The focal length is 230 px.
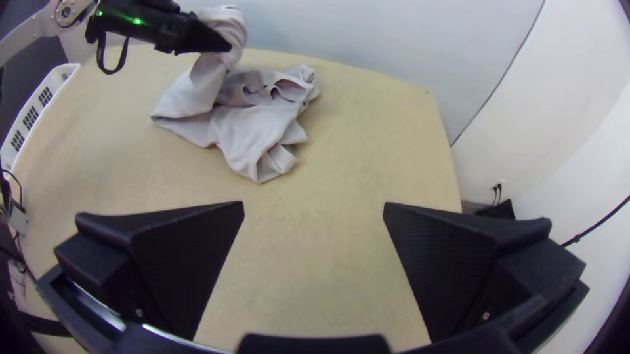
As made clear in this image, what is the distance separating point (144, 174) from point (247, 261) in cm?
22.5

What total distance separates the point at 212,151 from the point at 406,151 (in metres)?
0.344

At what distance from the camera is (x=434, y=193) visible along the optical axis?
355 mm

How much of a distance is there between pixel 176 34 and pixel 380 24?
0.532m

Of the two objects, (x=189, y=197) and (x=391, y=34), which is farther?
(x=391, y=34)

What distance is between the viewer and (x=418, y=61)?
23.92 inches

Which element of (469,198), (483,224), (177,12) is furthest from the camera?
(469,198)

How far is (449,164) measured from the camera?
400 mm

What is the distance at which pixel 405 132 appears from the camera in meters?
0.433

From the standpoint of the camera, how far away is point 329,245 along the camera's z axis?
28.4cm

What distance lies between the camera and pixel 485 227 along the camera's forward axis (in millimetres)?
46

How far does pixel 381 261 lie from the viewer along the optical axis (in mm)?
277

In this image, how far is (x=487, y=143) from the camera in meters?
0.801

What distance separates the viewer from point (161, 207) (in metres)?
0.270

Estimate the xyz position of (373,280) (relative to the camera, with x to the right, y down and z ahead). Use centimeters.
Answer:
(7.8, 17.5, 26.0)

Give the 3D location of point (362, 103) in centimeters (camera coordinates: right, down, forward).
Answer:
(9.9, -9.7, 46.0)

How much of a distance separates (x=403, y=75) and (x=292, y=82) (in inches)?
17.88

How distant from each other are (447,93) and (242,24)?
2.266ft

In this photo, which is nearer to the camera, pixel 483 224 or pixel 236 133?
pixel 483 224

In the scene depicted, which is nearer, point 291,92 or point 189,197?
point 189,197

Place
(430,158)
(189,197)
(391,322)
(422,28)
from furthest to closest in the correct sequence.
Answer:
1. (422,28)
2. (430,158)
3. (189,197)
4. (391,322)

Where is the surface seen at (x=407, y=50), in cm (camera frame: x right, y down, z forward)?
(27.5, -30.0, 58.9)

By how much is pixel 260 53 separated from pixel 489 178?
4.194 feet
